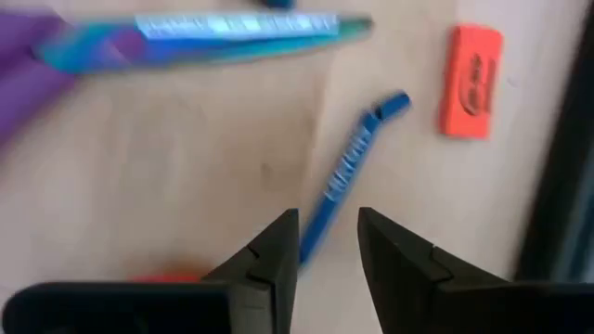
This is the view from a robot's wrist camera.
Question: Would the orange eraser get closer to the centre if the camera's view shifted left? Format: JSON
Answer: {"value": "no"}

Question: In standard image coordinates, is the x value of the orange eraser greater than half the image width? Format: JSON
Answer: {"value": "yes"}

